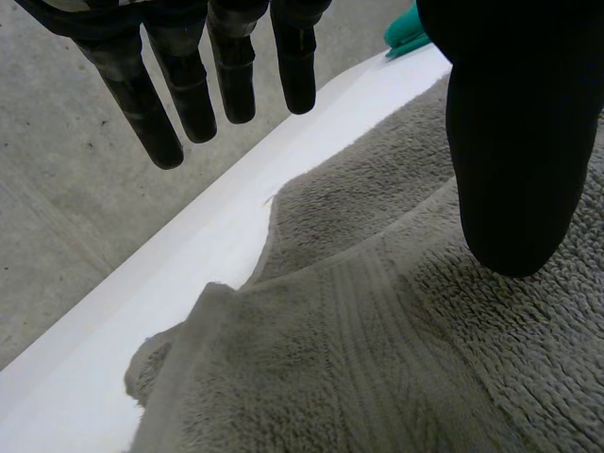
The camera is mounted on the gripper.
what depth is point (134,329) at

Approximately 0.296 m.

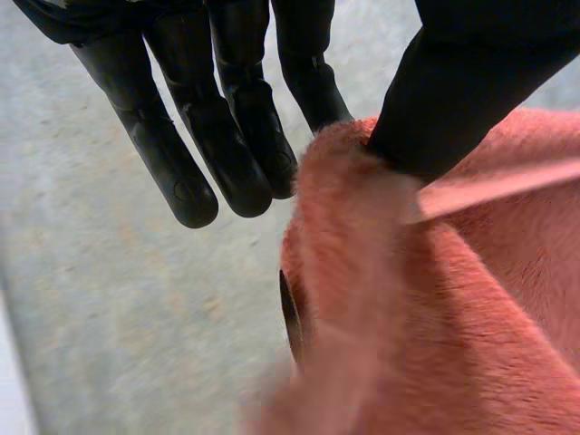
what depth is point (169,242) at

Approximately 0.665 m.

